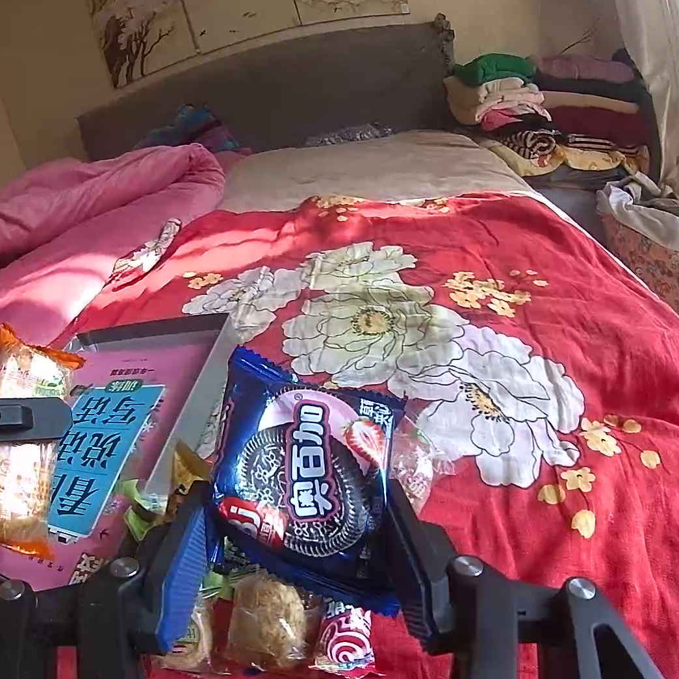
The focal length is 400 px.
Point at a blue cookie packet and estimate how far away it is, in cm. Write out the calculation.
Position in the image: (300, 475)
Edge pixels: (214, 466), (386, 491)
Apparent span = sqrt((386 - 214)^2 + (491 - 466)^2) = 174 px
Real span: about 4.9 cm
Distance from the camera = focal length * real span / apparent span = 400 * 4.9 / 174 = 11.3 cm
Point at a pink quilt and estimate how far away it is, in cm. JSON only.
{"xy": [29, 255], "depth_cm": 66.2}
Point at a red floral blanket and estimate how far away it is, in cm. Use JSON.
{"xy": [592, 429], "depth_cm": 22.9}
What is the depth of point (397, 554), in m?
0.090
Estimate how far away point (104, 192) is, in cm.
77.4
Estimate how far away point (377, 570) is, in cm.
9.9
